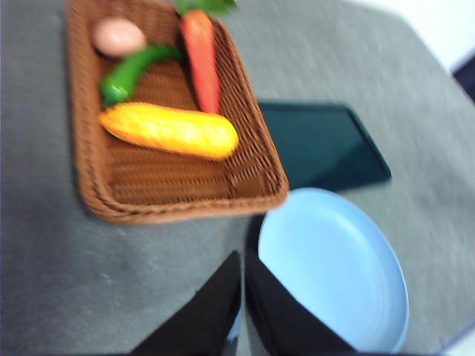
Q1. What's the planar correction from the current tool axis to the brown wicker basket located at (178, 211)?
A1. left by 5.5 centimetres, down by 5.2 centimetres

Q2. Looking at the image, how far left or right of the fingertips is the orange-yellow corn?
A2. left by 7.2 centimetres

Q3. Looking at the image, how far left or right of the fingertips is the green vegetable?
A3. left by 12.4 centimetres

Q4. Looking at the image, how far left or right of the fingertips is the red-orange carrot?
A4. left by 5.3 centimetres

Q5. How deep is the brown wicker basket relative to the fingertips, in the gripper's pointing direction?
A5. 14.7 centimetres

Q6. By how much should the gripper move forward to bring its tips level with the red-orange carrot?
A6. 33.4 centimetres

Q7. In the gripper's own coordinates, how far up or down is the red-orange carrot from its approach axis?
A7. up by 6.7 centimetres

